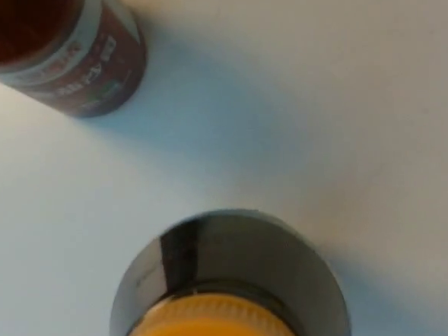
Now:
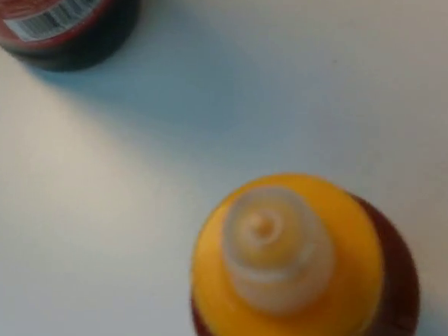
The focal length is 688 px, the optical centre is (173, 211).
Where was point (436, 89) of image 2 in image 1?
out of view
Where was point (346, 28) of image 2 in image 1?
out of view
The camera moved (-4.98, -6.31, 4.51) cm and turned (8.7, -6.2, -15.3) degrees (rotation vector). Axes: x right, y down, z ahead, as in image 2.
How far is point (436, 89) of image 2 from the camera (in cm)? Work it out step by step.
In image 1: out of view, so can't triangulate
Depth by eye ≈ 27.5 cm
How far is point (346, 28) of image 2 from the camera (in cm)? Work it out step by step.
In image 1: out of view, so can't triangulate
Depth by eye ≈ 28.7 cm
